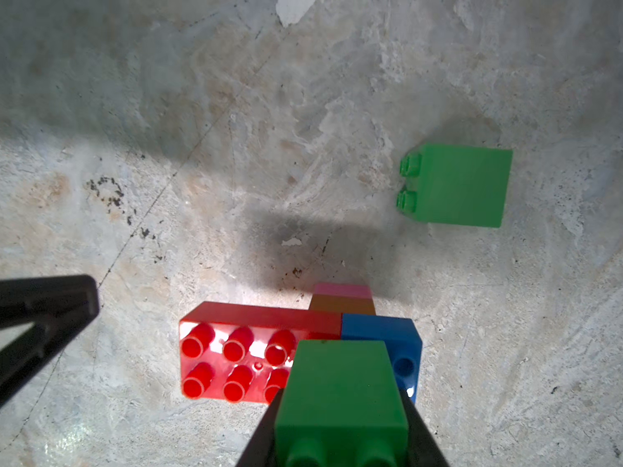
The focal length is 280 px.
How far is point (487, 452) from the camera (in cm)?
18.1
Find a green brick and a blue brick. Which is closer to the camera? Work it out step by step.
Green brick: at (340, 420), depth: about 6.4 cm
Blue brick: at (361, 327), depth: about 11.1 cm
Compare the depths: 6.4 < 11.1
Closer: green brick
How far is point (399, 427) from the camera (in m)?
0.064
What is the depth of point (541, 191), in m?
0.153
